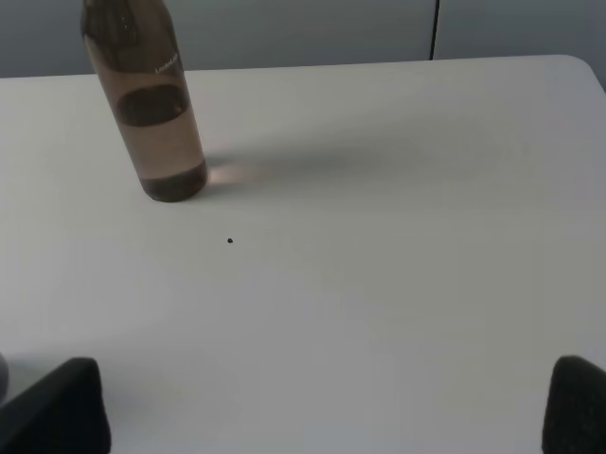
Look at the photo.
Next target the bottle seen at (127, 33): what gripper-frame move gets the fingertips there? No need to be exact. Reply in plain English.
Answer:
12 cm left, 4 cm up and 34 cm forward to get there.
